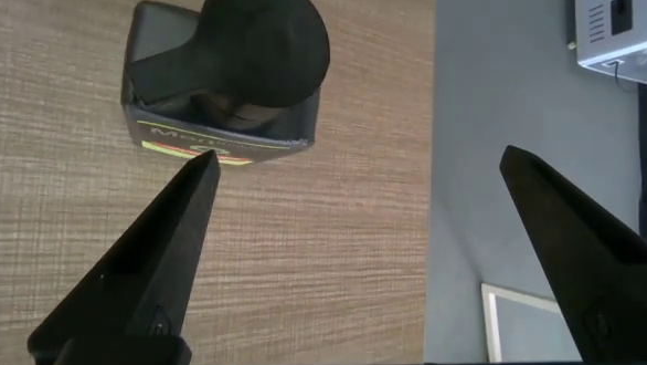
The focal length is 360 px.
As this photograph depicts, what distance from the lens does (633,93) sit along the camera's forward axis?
2.20 metres

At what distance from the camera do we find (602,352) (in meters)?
0.08

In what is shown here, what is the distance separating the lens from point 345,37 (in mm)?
244

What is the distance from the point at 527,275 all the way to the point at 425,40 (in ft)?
5.70

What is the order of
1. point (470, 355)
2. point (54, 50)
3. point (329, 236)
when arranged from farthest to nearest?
point (470, 355), point (329, 236), point (54, 50)

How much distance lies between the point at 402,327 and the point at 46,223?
0.748ft

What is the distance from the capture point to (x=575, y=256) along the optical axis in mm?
85

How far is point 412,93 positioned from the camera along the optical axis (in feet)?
0.89

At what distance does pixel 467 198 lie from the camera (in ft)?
4.84

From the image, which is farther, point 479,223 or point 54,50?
point 479,223

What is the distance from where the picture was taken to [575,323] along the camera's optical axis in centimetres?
8.5

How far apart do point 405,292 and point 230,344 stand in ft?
0.42

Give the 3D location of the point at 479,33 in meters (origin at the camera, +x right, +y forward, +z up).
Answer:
(0.675, 1.525, 0.641)

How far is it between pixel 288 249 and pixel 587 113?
7.579 ft

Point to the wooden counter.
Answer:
(88, 257)

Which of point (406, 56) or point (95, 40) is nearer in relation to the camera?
point (95, 40)

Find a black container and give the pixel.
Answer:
[226, 81]

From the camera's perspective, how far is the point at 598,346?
7.7 centimetres

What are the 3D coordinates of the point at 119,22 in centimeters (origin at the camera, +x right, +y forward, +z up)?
(-10.4, 18.3, 8.1)
